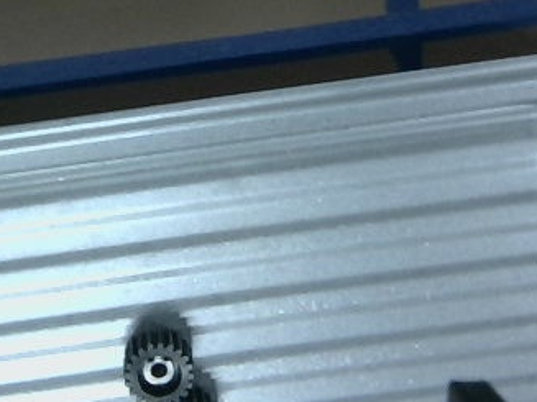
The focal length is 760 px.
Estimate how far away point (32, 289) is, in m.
0.24
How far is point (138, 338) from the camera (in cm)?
23.8
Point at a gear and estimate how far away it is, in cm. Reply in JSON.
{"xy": [158, 363], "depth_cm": 23.5}
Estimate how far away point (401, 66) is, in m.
0.23
